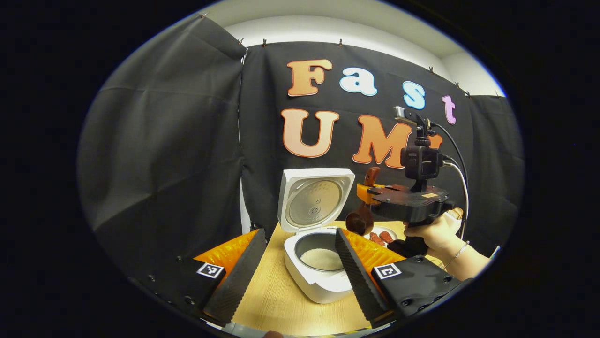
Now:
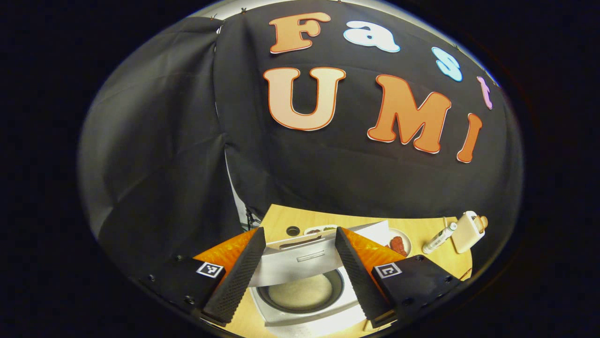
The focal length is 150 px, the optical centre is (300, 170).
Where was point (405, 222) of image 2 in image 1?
[388, 222]
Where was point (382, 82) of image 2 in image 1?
[362, 121]
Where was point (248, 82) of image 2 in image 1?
[266, 114]
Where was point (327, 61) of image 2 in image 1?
[327, 105]
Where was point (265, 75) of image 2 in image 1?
[282, 113]
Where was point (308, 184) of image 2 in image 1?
hidden
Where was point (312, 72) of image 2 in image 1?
[317, 114]
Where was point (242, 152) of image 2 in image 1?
[255, 173]
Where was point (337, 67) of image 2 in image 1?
[334, 111]
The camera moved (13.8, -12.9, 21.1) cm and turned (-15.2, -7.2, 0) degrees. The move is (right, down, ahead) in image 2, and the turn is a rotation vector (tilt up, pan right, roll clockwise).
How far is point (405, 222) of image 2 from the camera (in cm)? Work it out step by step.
Same point in image 1: (388, 222)
Lens distortion: too large to triangulate
Depth ≈ 57.1 cm
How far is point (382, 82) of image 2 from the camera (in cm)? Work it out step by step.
Same point in image 1: (362, 121)
Lens distortion: too large to triangulate
Depth ≈ 39.3 cm
